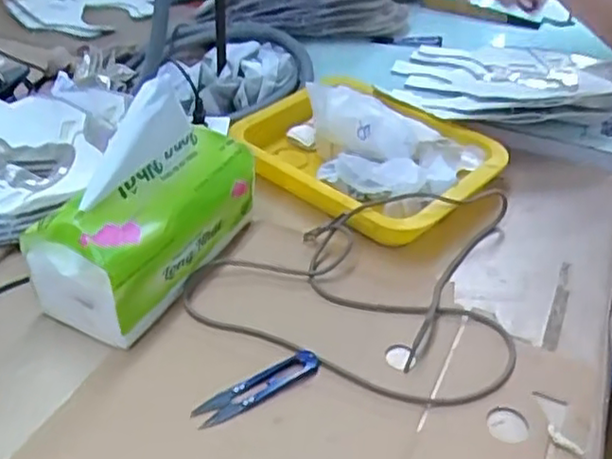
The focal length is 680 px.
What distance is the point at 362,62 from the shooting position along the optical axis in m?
0.877

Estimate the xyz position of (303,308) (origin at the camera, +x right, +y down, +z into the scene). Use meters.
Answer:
(-0.002, 0.066, 0.572)

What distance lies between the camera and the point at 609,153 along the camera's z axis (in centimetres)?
75.0

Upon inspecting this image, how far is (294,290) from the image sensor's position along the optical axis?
590 millimetres

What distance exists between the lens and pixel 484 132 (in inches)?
29.06

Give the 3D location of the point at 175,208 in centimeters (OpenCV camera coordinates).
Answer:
(-10.5, -1.7, 54.8)

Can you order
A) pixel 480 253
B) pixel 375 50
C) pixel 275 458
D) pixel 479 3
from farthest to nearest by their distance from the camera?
1. pixel 479 3
2. pixel 375 50
3. pixel 480 253
4. pixel 275 458

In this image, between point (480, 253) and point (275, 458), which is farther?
point (480, 253)

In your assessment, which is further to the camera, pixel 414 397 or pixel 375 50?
pixel 375 50

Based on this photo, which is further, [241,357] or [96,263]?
[241,357]

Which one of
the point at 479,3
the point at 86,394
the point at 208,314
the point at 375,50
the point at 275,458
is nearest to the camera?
the point at 275,458

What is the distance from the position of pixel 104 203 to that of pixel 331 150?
274mm

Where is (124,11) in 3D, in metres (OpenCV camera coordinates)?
(-0.279, -0.334, 1.039)

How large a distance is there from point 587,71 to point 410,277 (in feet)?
1.424

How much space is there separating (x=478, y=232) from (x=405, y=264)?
8.9 cm

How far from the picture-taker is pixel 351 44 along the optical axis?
35.78 inches

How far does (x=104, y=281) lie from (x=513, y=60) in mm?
633

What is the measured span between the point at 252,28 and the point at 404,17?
0.243m

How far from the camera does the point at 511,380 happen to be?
1.718 ft

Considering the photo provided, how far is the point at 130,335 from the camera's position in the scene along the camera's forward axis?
1.740ft

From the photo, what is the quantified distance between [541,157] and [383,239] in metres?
0.239

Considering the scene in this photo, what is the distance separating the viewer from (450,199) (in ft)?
2.080

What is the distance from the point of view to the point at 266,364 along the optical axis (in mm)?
535
